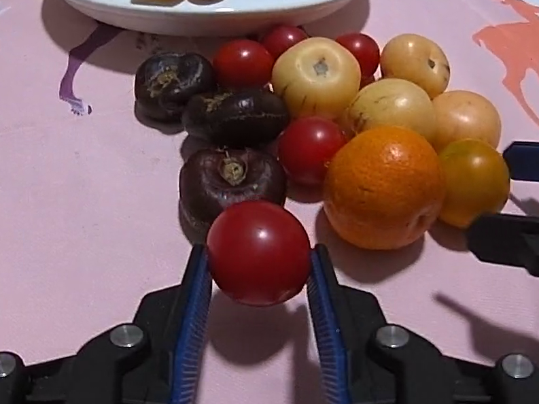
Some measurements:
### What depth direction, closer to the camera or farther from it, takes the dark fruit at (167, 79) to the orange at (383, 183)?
Closer

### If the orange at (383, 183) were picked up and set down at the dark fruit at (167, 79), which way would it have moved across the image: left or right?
Left

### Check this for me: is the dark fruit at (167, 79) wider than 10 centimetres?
No

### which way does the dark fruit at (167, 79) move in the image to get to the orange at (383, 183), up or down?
Down

